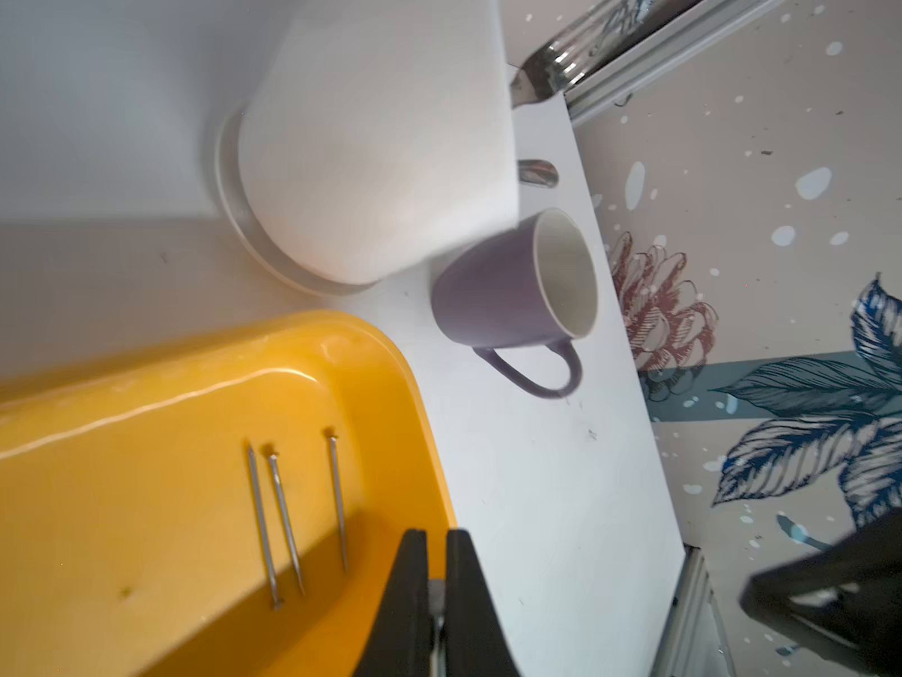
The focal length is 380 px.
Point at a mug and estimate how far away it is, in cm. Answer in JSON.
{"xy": [515, 294], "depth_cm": 23.1}
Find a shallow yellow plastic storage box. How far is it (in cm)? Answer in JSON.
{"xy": [87, 551], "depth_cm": 14.5}
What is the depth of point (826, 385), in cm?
49.8
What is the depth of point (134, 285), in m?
0.17
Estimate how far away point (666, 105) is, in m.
0.54
